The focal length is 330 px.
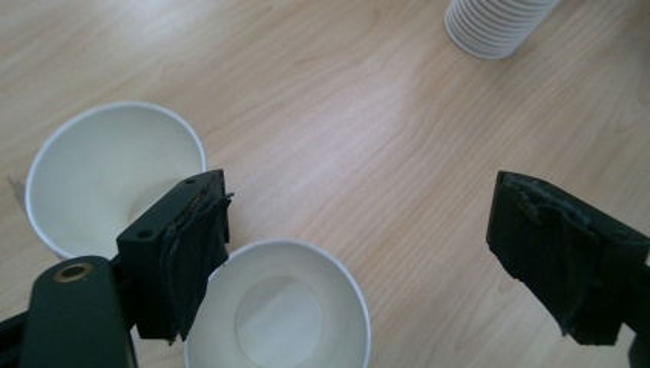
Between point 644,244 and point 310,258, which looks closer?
point 644,244

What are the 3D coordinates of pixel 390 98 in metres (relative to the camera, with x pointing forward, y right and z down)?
(0.267, 0.054, -0.068)

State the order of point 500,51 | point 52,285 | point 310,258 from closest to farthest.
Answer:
point 52,285 < point 310,258 < point 500,51

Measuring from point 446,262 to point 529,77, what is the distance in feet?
0.63

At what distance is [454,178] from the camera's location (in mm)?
248

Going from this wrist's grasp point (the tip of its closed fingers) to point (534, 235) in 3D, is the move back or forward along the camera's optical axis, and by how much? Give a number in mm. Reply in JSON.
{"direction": "back", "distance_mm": 31}

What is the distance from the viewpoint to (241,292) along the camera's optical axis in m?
0.20

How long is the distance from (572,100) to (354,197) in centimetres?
22.1

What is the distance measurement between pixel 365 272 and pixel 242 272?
78 millimetres

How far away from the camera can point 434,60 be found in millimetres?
286

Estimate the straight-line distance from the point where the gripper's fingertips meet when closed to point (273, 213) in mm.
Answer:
118

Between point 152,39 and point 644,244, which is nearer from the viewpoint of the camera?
point 644,244

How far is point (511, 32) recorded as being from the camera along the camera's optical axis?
0.27m

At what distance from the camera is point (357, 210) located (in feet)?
0.75

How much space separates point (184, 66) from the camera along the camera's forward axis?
0.25 m

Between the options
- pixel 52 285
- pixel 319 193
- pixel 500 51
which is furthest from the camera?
pixel 500 51

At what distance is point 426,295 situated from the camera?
215 mm

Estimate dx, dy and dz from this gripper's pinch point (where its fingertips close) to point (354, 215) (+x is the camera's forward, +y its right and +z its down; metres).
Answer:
(0.116, 0.011, 0.015)

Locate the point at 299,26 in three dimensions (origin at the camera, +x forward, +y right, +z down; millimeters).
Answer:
(281, -20, -133)

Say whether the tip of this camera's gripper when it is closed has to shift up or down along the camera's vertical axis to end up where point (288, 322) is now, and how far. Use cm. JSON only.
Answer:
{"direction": "down", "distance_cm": 7.7}

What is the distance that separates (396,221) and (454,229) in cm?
4.2

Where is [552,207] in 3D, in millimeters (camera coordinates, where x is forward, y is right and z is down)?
(76, 53, 6)

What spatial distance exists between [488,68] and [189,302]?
306 millimetres

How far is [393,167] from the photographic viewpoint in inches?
9.63

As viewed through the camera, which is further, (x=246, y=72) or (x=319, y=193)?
(x=246, y=72)

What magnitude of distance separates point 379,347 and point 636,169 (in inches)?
10.27

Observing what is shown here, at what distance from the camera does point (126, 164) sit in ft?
0.60
